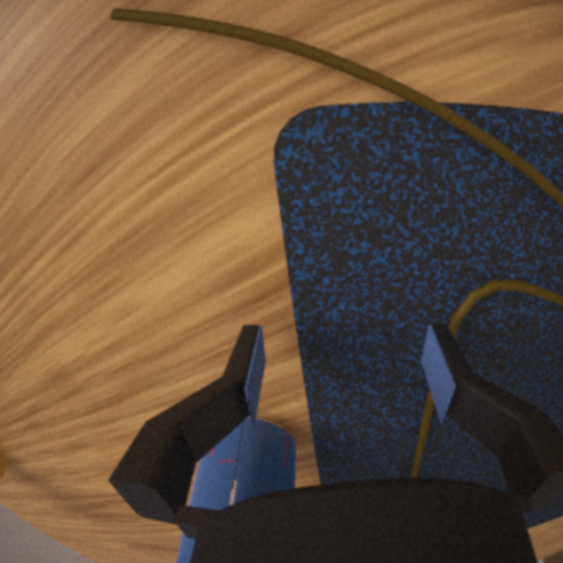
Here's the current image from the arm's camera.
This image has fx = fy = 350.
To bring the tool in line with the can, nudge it left.
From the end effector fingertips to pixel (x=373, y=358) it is 28 millimeters.
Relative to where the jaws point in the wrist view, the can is 59 millimeters down.
